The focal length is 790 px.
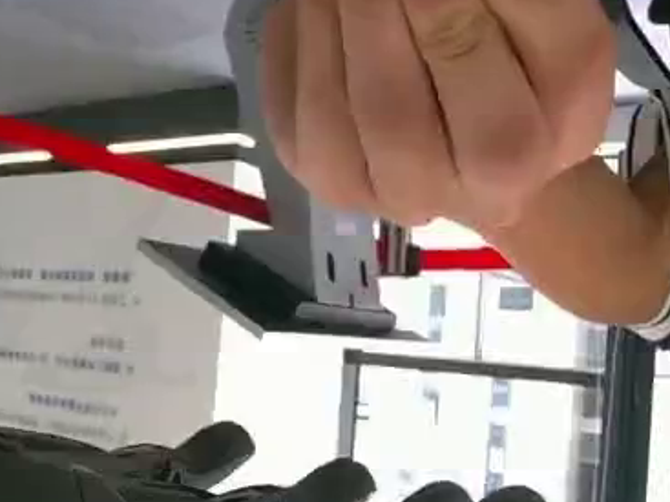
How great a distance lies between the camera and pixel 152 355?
3.612 metres

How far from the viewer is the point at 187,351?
3527 mm

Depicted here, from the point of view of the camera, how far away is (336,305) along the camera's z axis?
1309mm

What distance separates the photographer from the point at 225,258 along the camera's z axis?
1344mm

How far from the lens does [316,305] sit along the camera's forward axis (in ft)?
4.135

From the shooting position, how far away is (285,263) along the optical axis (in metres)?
1.312

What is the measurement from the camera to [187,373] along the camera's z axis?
350.4 centimetres
